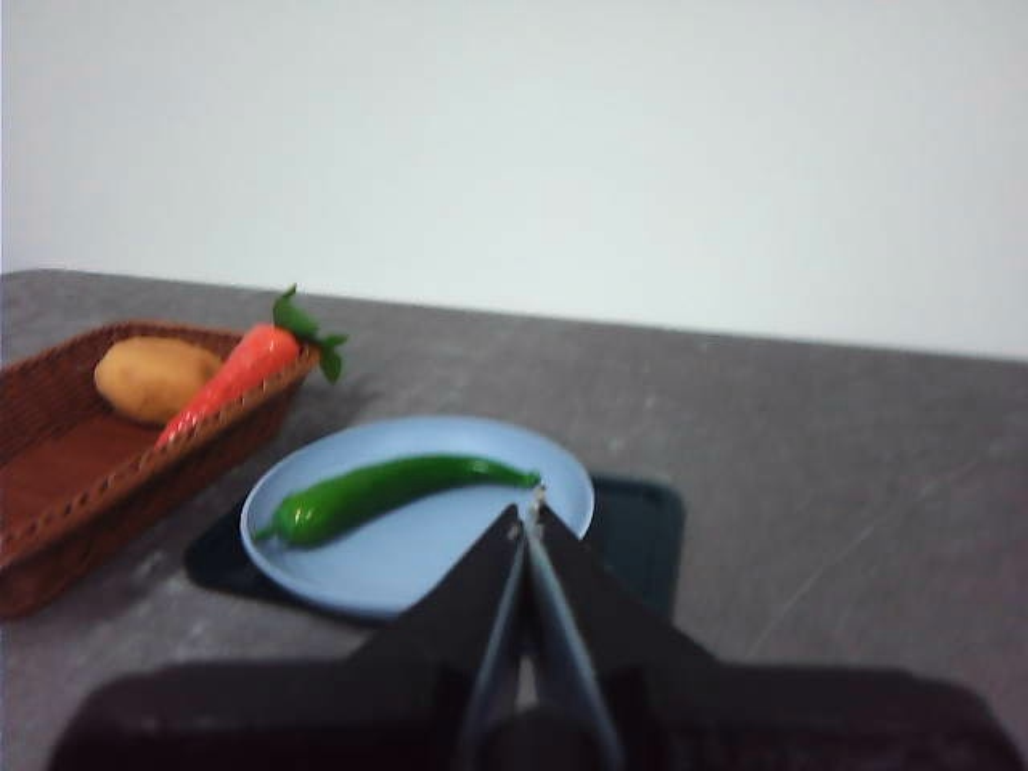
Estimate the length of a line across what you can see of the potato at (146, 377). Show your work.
Real size ≈ 6.4 cm
Edge pixels: (116, 410), (181, 341)
Apparent size = √((181 - 116)² + (410 - 341)²) = 95 px
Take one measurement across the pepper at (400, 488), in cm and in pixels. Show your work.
Real size ≈ 14.5 cm
Edge pixels: (269, 524), (500, 462)
Apparent size = √((500 - 269)² + (524 - 462)²) = 239 px
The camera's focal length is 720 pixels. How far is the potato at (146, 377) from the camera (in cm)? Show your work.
Depth = focal length × real size / apparent size = 720 × 6.4 / 95 = 48.5 cm
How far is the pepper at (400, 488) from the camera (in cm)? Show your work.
Depth = focal length × real size / apparent size = 720 × 14.5 / 239 = 43.7 cm
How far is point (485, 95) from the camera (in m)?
0.70
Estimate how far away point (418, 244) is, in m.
0.79
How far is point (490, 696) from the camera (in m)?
0.09
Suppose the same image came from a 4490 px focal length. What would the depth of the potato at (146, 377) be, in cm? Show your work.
Depth = focal length × real size / apparent size = 4490 × 6.4 / 95 = 302.5 cm
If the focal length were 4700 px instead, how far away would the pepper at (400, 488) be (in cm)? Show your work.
Depth = focal length × real size / apparent size = 4700 × 14.5 / 239 = 285.1 cm
